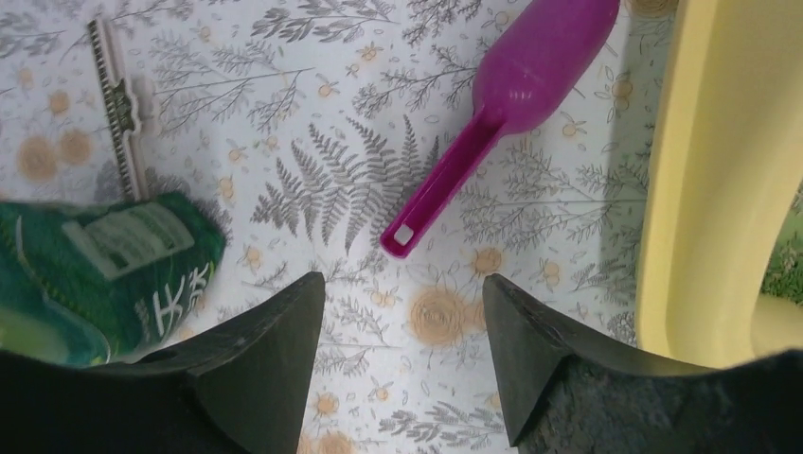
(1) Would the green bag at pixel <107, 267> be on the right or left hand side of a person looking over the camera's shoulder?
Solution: left
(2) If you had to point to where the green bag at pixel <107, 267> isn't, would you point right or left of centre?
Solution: right
